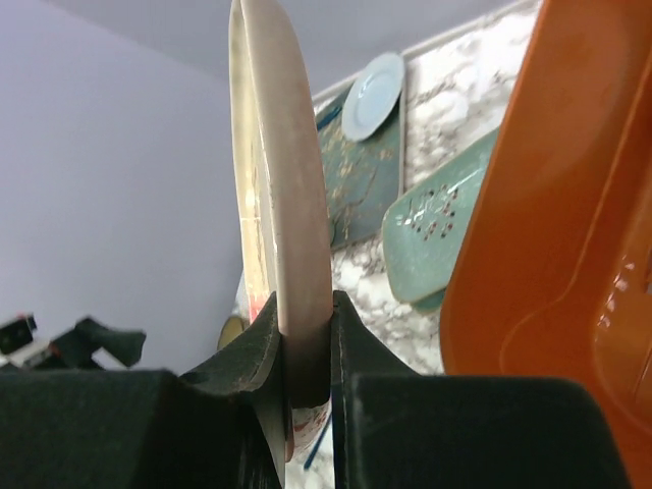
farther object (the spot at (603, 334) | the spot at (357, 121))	The spot at (357, 121).
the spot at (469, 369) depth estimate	217 millimetres.
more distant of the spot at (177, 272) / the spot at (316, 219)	The spot at (177, 272).
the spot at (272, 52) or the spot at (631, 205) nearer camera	The spot at (272, 52).
